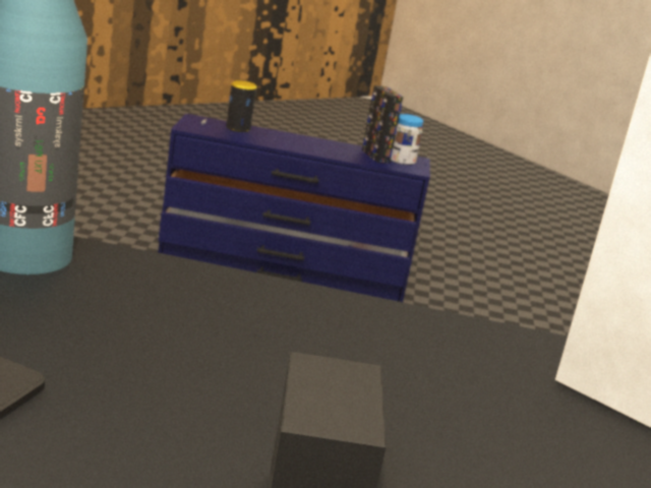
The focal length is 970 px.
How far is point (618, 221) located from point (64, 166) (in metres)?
0.422

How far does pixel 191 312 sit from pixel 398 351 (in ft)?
0.542

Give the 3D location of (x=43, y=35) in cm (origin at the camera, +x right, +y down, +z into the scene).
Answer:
(-20.7, -15.3, 70.7)

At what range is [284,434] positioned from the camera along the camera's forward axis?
47.7 cm

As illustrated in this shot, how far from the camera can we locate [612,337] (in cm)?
71.3

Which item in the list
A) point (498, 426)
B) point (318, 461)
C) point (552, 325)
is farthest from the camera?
point (552, 325)

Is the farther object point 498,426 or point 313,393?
point 498,426

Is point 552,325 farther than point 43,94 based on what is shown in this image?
Yes

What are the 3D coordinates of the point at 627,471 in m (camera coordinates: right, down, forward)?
(0.204, 0.154, 0.653)

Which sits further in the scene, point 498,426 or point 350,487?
point 498,426

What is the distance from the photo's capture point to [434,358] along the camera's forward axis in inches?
29.83

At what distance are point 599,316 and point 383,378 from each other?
0.546ft

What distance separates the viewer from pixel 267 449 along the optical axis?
60.8 centimetres

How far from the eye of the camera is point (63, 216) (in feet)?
2.547

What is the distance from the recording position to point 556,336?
83.2 cm

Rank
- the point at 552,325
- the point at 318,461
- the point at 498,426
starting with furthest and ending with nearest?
1. the point at 552,325
2. the point at 498,426
3. the point at 318,461

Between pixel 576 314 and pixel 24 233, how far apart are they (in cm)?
43.2

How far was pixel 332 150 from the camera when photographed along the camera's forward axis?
2.509 m

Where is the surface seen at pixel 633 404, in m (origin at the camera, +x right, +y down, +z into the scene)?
(0.227, 0.118, 0.713)

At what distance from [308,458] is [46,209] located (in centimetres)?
37.5

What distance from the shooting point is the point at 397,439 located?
643 mm

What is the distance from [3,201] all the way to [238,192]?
167.5cm

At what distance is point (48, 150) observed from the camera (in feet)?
2.434
